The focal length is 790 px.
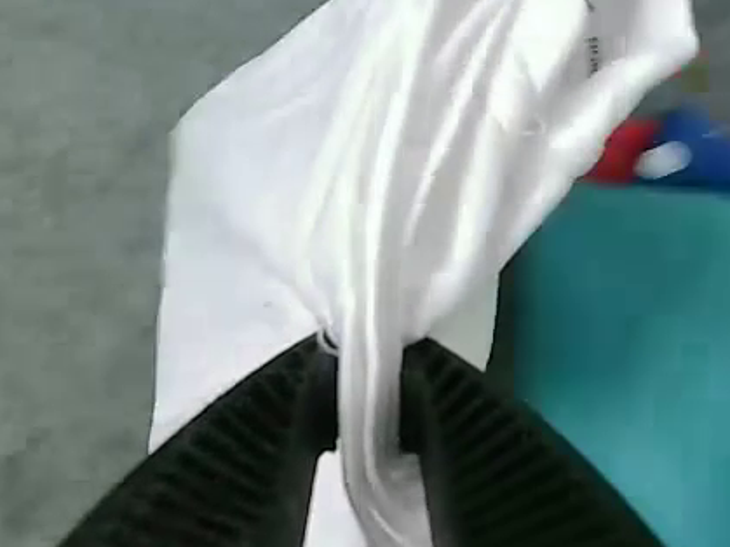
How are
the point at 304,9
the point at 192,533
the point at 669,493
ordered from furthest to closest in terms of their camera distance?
the point at 304,9, the point at 669,493, the point at 192,533

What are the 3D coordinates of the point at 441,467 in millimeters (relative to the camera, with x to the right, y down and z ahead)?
(10, 25, 103)

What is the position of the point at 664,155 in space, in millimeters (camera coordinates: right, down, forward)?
(91, -36, 234)

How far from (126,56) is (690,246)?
7.76 inches

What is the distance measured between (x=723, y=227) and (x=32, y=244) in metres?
0.223

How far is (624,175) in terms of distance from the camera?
0.237 metres

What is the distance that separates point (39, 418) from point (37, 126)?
10.0 centimetres

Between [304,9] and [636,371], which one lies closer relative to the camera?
[636,371]

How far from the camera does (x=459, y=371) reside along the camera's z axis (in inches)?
4.76

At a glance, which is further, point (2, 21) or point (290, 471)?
point (2, 21)

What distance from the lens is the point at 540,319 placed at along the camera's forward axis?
21.7cm

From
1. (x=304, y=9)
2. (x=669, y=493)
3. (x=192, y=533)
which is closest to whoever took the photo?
(x=192, y=533)

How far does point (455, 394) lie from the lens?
116 millimetres

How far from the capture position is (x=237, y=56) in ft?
0.907

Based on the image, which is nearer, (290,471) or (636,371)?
(290,471)

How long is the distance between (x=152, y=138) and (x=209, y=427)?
19.2 centimetres

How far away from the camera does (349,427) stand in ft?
0.420

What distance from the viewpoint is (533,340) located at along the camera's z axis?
217mm

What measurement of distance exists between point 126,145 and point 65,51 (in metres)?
0.040

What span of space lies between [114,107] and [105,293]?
65 mm

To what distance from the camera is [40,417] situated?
27.6 cm

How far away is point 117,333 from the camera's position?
0.904 feet

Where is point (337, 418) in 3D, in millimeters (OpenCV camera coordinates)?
(-4, 23, 128)
